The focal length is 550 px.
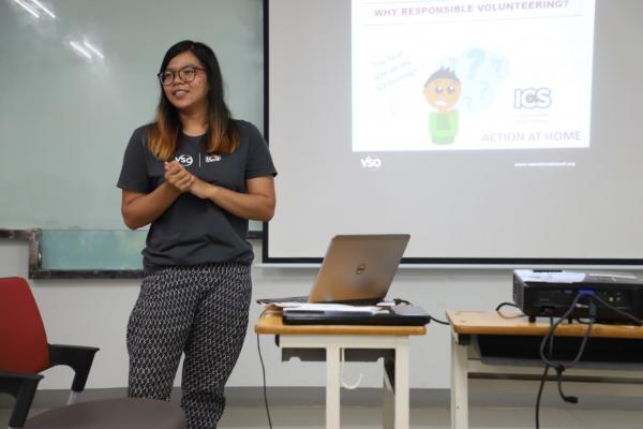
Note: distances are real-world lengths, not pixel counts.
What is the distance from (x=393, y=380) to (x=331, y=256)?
36 centimetres

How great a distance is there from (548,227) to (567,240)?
0.36 ft

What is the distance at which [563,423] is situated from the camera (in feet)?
8.86

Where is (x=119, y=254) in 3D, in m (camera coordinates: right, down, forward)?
(-1.05, 0.21, 2.88)

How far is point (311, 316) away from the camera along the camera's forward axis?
4.40ft

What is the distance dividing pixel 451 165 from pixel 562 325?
141cm

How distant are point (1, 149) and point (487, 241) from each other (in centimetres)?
254

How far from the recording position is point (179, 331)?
4.96 feet

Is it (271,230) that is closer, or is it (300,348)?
(300,348)

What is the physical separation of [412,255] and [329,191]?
0.53 meters

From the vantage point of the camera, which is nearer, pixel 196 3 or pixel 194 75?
pixel 194 75

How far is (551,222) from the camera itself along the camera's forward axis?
273 cm

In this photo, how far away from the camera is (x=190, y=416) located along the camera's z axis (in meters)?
1.56

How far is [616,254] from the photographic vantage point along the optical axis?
2693 mm

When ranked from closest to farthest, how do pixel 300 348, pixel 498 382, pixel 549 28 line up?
1. pixel 300 348
2. pixel 498 382
3. pixel 549 28

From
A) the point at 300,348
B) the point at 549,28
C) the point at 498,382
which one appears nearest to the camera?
the point at 300,348

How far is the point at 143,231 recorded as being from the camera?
2881 millimetres

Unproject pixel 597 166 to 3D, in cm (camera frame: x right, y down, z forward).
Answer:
(135, -23, 271)

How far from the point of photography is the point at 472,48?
9.03 ft

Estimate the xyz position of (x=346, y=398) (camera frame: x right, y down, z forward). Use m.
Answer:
(0.13, 0.97, 2.91)

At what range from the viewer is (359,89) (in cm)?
279

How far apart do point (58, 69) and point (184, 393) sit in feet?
6.81

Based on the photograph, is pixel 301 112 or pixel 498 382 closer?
pixel 498 382
